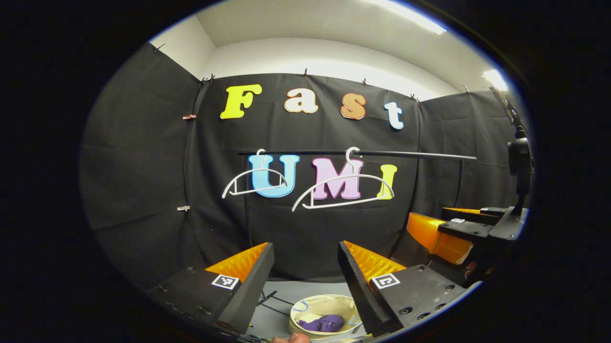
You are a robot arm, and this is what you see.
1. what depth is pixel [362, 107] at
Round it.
101 centimeters
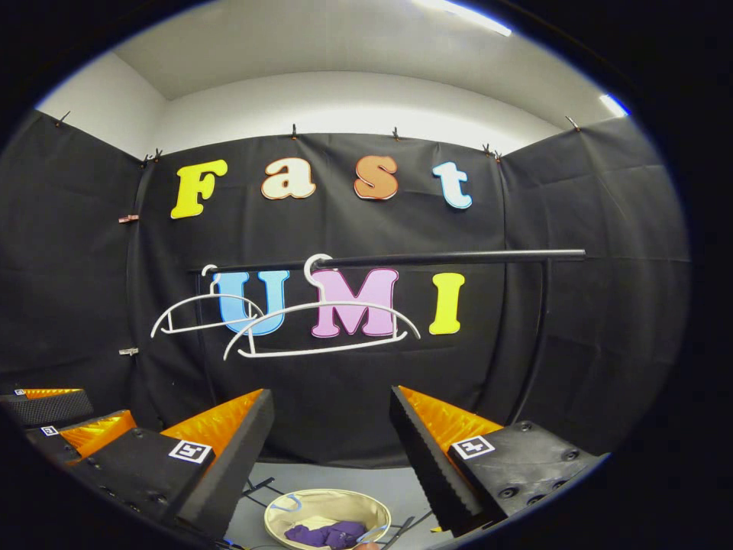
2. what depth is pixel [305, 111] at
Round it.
107 centimeters
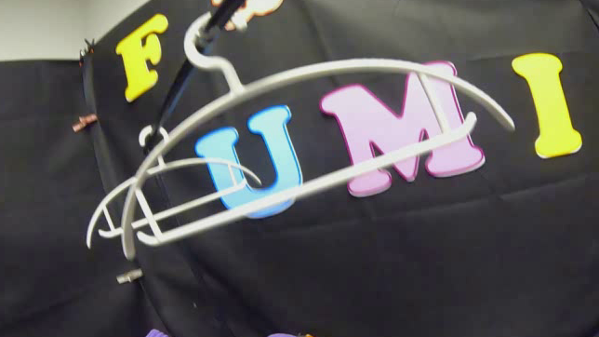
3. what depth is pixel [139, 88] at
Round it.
91 centimeters
